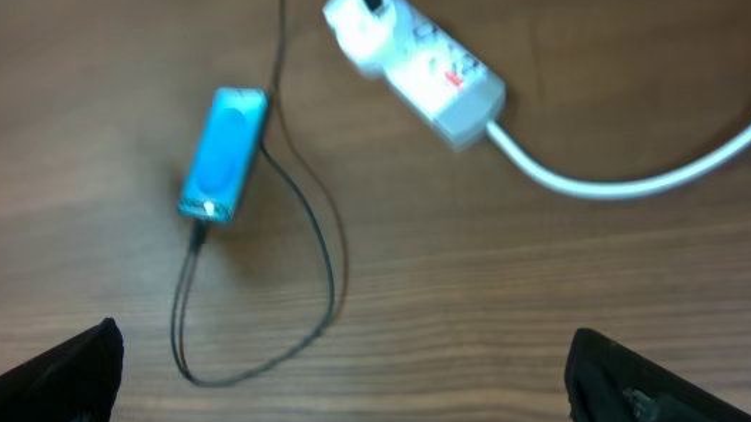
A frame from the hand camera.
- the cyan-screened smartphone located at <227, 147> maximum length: 14.7 cm
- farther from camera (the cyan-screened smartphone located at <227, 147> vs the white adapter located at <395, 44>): the cyan-screened smartphone
